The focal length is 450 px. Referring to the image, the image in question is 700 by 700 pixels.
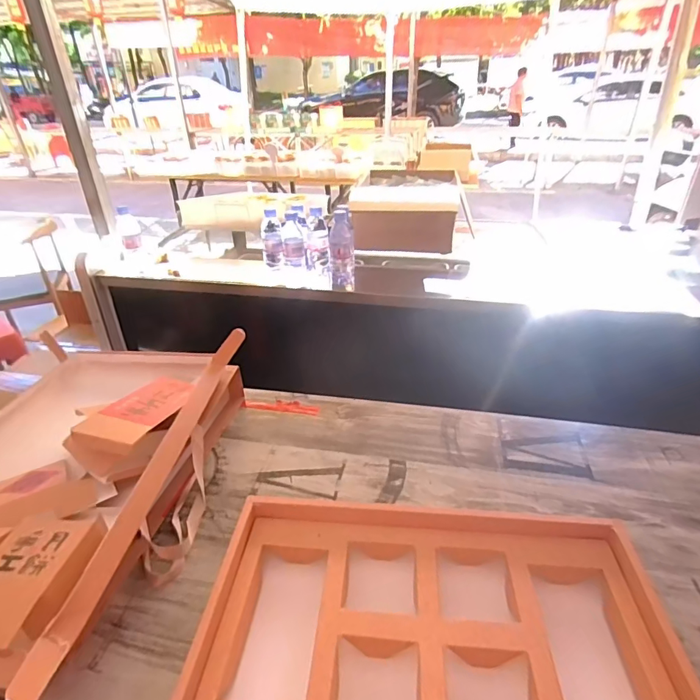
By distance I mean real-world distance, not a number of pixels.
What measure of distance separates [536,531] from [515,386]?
0.630 m

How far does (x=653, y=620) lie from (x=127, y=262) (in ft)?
4.594

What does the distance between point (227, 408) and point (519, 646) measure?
2.064ft

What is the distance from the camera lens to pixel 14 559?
1.515 ft

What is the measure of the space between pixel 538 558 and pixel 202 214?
1.570 metres

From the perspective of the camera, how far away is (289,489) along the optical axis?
703 millimetres

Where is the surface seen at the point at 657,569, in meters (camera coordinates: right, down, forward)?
(0.393, 0.280, 0.571)

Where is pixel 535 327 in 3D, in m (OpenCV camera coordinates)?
(0.450, -0.054, 1.087)

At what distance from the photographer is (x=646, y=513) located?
0.644 metres

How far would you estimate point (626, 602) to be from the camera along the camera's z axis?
1.627 ft

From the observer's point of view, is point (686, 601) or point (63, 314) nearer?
point (686, 601)

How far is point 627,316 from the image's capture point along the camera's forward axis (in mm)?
1006

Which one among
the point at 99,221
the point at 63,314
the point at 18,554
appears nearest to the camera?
the point at 18,554

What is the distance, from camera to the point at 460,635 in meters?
0.477

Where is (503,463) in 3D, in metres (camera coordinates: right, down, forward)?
(0.252, 0.186, 0.731)

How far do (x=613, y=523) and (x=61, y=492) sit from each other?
0.693 meters

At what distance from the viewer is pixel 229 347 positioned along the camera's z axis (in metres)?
0.838

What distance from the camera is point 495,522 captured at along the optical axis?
0.576m

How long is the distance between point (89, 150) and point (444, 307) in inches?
83.79

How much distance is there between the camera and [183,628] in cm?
52.2

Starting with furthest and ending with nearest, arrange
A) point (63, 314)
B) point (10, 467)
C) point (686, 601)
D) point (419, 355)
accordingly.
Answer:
point (63, 314), point (419, 355), point (10, 467), point (686, 601)

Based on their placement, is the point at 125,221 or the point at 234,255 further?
the point at 234,255

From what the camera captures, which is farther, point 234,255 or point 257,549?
point 234,255
